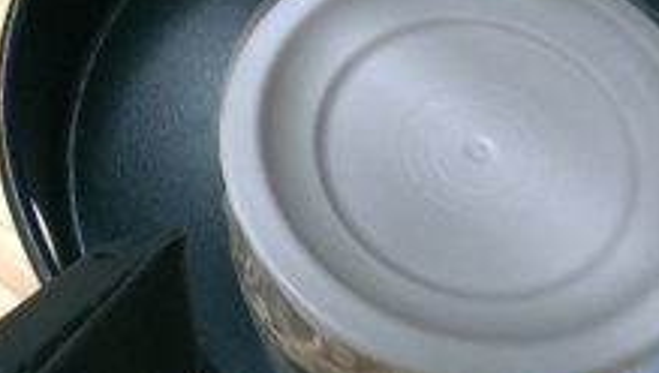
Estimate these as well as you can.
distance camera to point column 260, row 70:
4.2 inches
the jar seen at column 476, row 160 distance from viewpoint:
4.1 inches
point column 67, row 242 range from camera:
7.1 inches
